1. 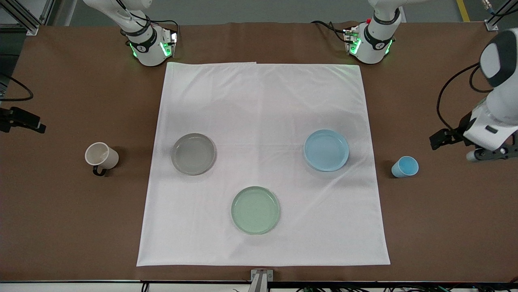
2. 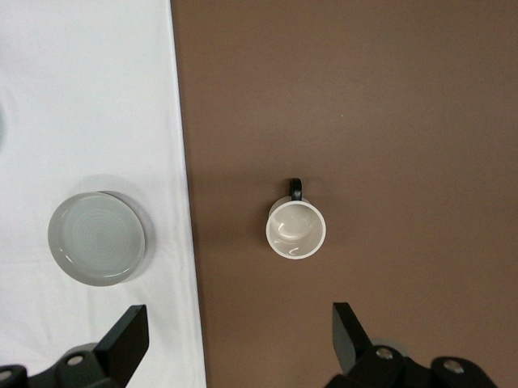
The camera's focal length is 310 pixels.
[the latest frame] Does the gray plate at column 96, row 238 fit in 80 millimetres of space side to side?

no

